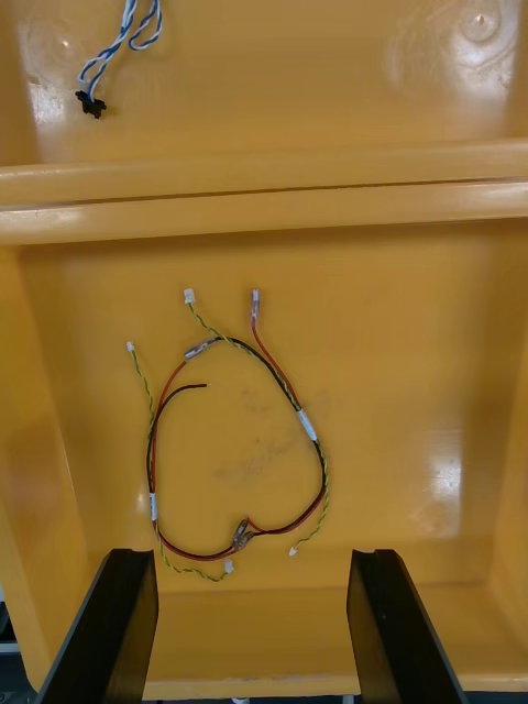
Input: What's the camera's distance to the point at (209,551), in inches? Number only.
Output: 12.6
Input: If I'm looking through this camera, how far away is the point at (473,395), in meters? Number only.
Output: 0.279
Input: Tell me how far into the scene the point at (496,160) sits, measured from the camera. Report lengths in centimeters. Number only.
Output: 17.5
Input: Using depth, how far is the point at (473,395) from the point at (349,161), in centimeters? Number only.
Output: 18.0
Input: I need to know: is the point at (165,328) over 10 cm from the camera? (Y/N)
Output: Y
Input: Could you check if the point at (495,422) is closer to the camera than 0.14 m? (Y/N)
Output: N
